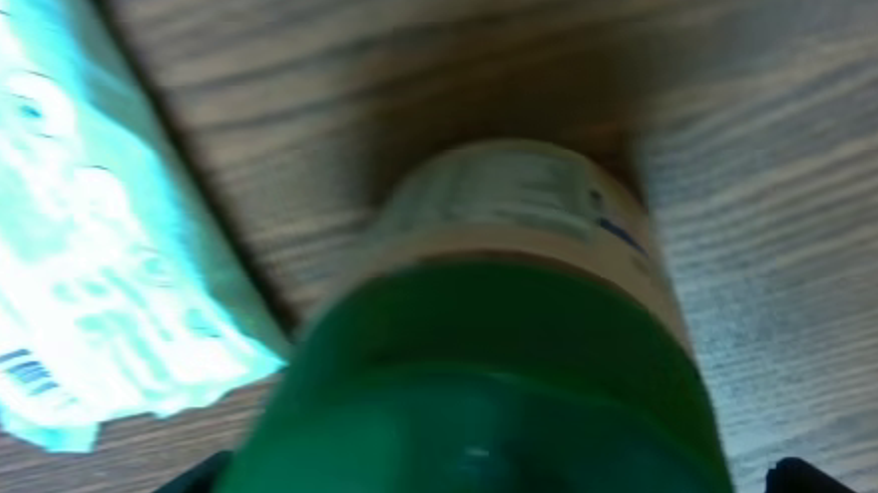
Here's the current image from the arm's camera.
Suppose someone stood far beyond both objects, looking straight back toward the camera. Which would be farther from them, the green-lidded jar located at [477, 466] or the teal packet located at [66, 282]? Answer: the green-lidded jar
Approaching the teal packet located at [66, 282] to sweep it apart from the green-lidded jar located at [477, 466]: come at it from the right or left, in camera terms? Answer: right
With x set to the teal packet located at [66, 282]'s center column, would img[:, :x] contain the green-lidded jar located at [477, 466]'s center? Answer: no
